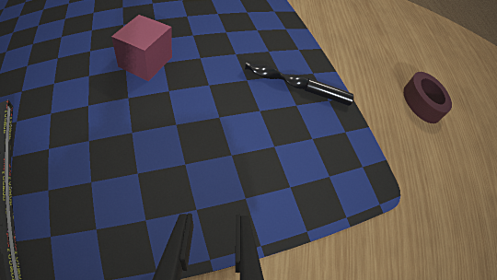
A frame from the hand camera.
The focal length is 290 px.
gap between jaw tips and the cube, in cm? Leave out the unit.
12.6
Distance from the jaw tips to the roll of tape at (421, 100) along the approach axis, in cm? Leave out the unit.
12.4
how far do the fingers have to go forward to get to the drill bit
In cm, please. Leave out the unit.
12.1
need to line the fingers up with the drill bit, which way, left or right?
right
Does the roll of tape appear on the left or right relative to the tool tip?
right
